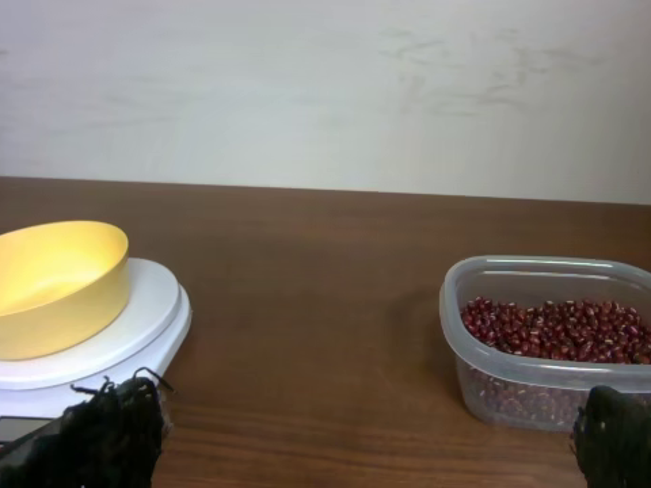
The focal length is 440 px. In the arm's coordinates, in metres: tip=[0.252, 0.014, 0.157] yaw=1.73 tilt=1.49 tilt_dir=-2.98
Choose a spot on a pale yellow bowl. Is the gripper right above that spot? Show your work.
Pale yellow bowl: at (35, 282)
Spot straight below the gripper: below the picture
Gap right in the picture ≈ -0.264 m
Gap up in the picture ≈ 0.214 m
Picture right, in the arm's axes = (cos(yaw), sin(yaw)) = (cos(1.73), sin(1.73)) = (-0.159, 0.987)
Picture up, in the arm's axes = (-sin(yaw), cos(yaw)) = (-0.987, -0.159)
Move = gap right × picture right + gap up × picture up = -0.264 × (-0.159, 0.987) + 0.214 × (-0.987, -0.159) = (-0.169, -0.295) m
Target = tip + move = (0.252, 0.014) + (-0.169, -0.295) = (0.083, -0.281) m
Length of the move = √((-0.169)² + (-0.295)²) = 0.340 m
Lined up (within 0.02 m)? 0.340 ≥ 0.02, so no
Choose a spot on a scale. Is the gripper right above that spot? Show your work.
Scale: at (6, 395)
Spot straight below the gripper: below the picture
Gap right in the picture ≈ -0.231 m
Gap up in the picture ≈ 0.124 m
Picture right, in the arm's axes = (cos(yaw), sin(yaw)) = (cos(1.73), sin(1.73)) = (-0.159, 0.987)
Picture up, in the arm's axes = (-sin(yaw), cos(yaw)) = (-0.987, -0.159)
Move = gap right × picture right + gap up × picture up = -0.231 × (-0.159, 0.987) + 0.124 × (-0.987, -0.159) = (-0.086, -0.248) m
Target = tip + move = (0.252, 0.014) + (-0.086, -0.248) = (0.166, -0.234) m
Length of the move = √((-0.086)² + (-0.248)²) = 0.262 m
Lined up (within 0.02 m)? 0.262 ≥ 0.02, so no
